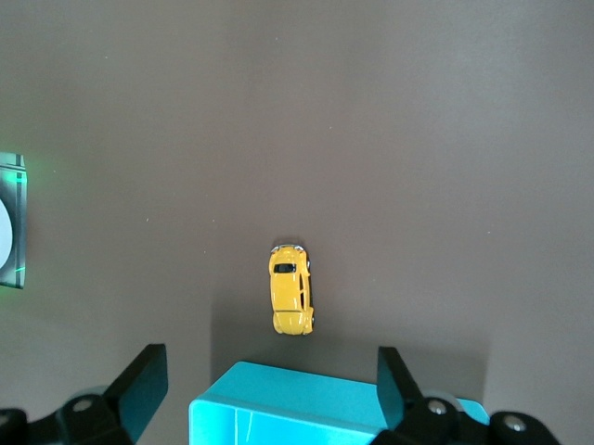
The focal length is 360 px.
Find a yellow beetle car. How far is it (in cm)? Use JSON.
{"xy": [290, 261], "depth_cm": 40.6}
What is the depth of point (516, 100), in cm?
35.7
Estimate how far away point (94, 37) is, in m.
0.452
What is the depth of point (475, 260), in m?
0.386
